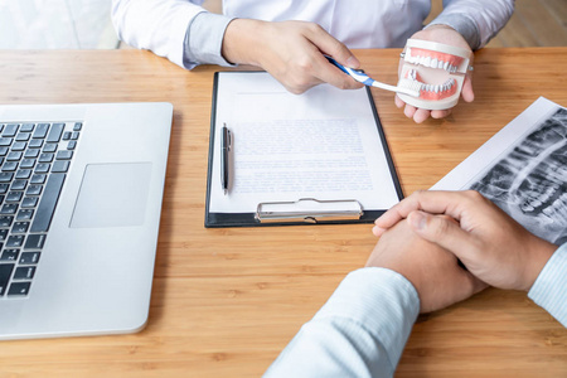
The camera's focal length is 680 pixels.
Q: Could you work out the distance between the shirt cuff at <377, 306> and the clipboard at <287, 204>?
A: 6.8 inches
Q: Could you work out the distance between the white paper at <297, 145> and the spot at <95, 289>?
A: 12.2 inches
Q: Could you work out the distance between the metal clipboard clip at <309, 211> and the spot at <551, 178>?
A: 12.0 inches
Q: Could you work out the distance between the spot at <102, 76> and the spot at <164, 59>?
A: 3.7 inches
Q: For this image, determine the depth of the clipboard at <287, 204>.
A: 31.2 inches
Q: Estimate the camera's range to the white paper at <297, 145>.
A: 33.9 inches
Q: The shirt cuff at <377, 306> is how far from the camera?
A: 27.0 inches
